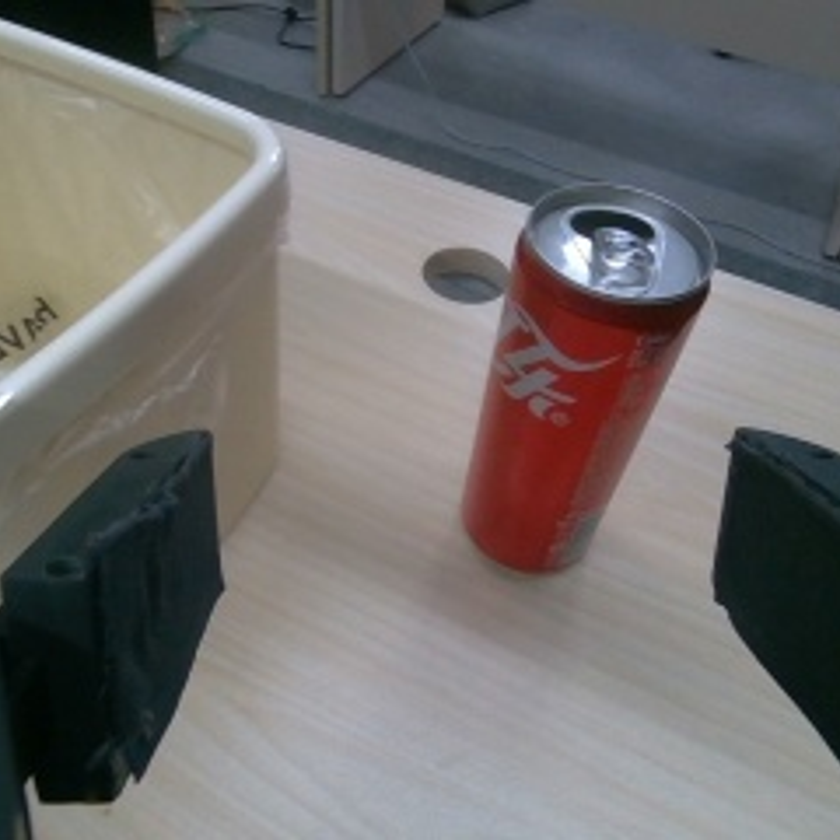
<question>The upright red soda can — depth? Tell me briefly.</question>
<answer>The camera is 8.9 in from the upright red soda can.</answer>
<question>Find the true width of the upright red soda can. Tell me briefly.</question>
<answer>Approximately 2.1 in.</answer>
